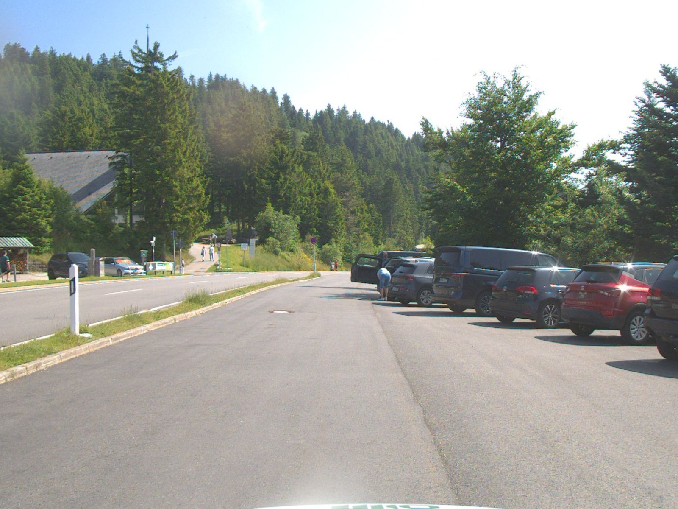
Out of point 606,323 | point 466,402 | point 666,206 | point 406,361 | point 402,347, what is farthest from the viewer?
point 666,206

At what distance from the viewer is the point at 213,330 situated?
14027 mm

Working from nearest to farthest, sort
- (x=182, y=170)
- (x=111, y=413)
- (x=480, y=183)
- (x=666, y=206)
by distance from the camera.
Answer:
1. (x=111, y=413)
2. (x=666, y=206)
3. (x=480, y=183)
4. (x=182, y=170)

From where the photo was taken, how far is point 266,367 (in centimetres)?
912

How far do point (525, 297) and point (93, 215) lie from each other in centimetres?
6593

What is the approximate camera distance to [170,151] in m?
68.9

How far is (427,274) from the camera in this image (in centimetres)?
2248

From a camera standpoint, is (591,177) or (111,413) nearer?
(111,413)

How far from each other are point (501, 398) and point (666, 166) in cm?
1633

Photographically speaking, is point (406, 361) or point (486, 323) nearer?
point (406, 361)

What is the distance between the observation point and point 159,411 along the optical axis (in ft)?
21.9

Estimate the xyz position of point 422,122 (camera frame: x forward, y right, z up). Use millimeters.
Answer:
(39661, 4830, 7301)

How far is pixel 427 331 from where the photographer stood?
1423 centimetres

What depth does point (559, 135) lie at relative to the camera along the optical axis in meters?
29.1

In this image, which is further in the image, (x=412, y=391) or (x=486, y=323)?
(x=486, y=323)

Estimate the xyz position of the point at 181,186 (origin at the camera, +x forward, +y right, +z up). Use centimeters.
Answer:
(7167, -1650, 678)

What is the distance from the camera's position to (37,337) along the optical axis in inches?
483

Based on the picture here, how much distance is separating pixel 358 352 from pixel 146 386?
3741 mm

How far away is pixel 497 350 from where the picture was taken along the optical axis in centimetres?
1137

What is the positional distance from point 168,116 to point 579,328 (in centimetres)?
5927

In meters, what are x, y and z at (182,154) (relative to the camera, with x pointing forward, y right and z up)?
(68.38, -15.58, 9.52)

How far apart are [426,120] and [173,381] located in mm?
33340

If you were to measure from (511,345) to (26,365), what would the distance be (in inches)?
309
